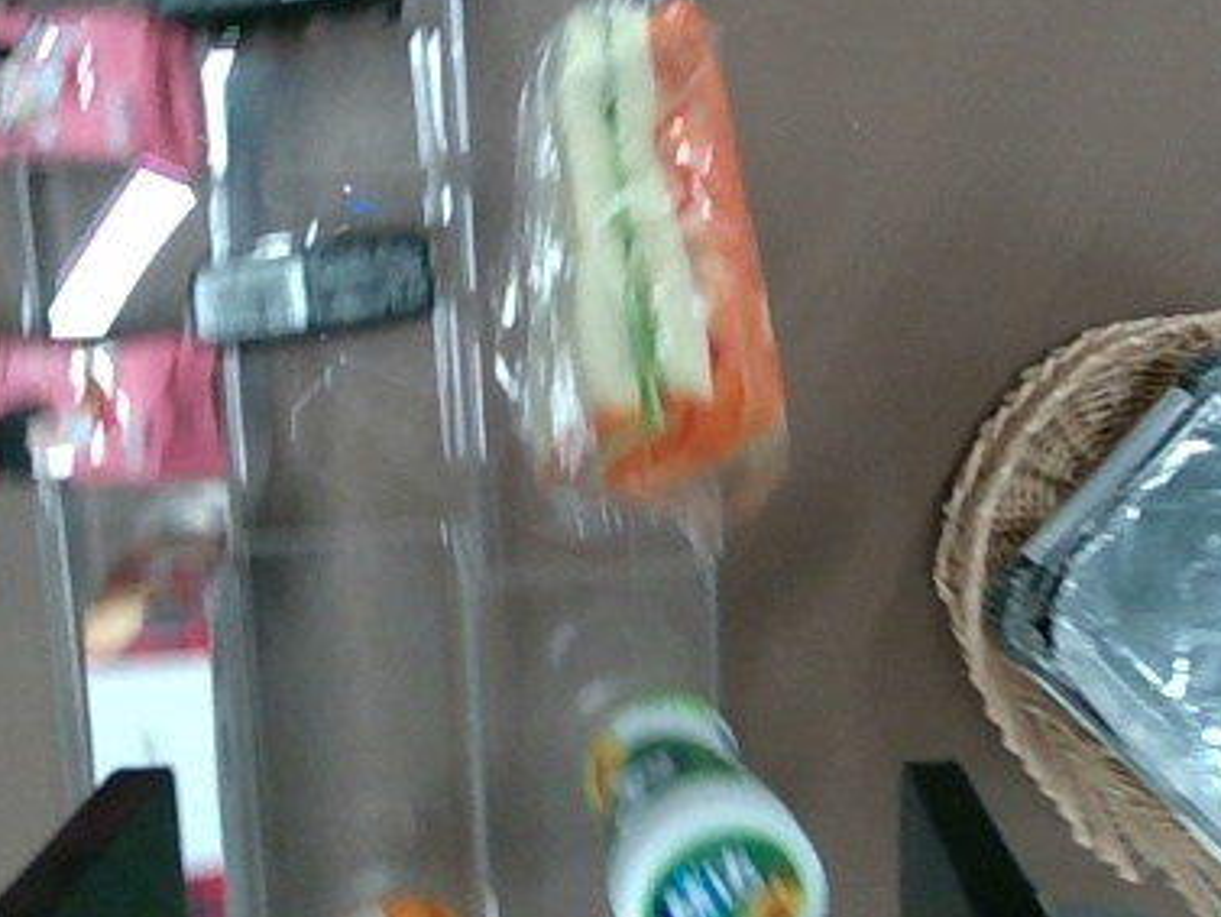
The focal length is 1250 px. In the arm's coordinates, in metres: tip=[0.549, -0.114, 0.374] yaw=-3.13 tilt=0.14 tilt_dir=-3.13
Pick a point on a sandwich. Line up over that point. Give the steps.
Sandwich: at (649, 264)
Going straight down, the gripper lands at: (483, 364)
Offset right in the picture: about 0.038 m
Offset up in the picture: about 0.054 m
Picture right, in the arm's axes = (cos(yaw), sin(yaw)) = (cos(-3.13), sin(-3.13)) = (-1.000, -0.012)
Picture up, in the arm's axes = (-sin(yaw), cos(yaw)) = (0.012, -1.000)
Move = offset right * picture right + offset up * picture up = 0.038 * (-1.000, -0.012) + 0.054 * (0.012, -1.000) = (-0.037, -0.054) m
New position = tip + move = (0.549, -0.114) + (-0.037, -0.054) = (0.512, -0.168) m
Length of the move = sqrt((-0.037)^2 + (-0.054)^2) = 0.065 m
Lined up to begin with (within 0.02 m)? 0.065 >= 0.02, so no
